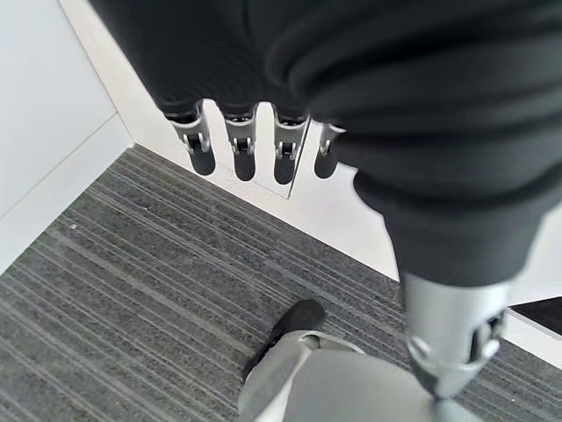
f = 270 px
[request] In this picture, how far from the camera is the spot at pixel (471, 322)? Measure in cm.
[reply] Somewhere near 6.7 cm.
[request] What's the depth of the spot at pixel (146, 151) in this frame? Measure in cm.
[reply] The depth is 64.2 cm.
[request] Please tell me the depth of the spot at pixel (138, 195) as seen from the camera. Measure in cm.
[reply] 59.6 cm.
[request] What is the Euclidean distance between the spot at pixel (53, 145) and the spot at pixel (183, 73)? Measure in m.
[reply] roughly 0.586 m
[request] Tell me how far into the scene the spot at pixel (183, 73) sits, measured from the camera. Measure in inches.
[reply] The camera is 3.0 in from the spot at pixel (183, 73).
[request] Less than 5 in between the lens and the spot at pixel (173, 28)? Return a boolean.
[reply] true
